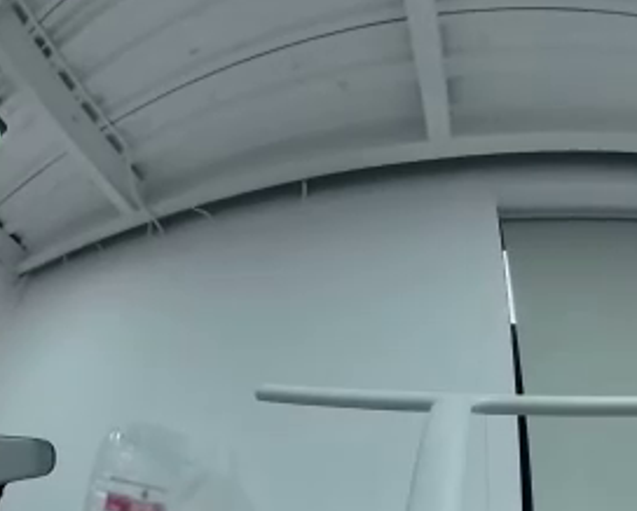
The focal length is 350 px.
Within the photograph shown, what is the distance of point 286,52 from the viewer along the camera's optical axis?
1.609 m

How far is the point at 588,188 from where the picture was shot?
134.8 centimetres

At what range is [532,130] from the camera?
4.636 feet

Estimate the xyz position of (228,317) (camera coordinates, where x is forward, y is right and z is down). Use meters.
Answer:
(1.495, -0.377, 0.243)

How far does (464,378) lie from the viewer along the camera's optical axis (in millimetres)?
937

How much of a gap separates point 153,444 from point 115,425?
0.578 m

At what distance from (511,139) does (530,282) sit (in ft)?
2.130

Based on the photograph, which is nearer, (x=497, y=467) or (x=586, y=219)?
(x=497, y=467)

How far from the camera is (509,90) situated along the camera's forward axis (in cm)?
146.8

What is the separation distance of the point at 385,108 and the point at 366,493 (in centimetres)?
159.8

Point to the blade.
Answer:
(467, 404)

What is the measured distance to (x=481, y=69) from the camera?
4.762 ft

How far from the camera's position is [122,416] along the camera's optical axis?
1370 mm

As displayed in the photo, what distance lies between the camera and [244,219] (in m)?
1.964

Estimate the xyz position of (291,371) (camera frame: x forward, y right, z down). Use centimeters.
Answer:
(118.8, -10.3, 38.7)

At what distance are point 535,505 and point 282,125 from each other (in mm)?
1930

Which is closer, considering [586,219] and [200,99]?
[586,219]

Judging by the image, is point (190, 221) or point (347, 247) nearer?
point (347, 247)
